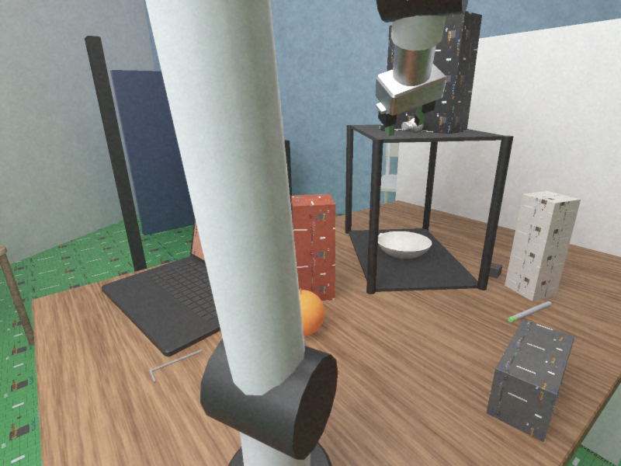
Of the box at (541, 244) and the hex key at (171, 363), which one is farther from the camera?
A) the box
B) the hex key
A)
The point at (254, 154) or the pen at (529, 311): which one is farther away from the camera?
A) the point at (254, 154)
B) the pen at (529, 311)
B)
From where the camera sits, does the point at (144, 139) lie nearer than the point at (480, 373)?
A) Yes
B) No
B)
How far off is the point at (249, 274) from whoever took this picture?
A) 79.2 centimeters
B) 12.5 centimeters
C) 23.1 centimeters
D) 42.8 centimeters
C)
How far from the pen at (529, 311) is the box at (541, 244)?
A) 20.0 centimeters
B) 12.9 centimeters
B)
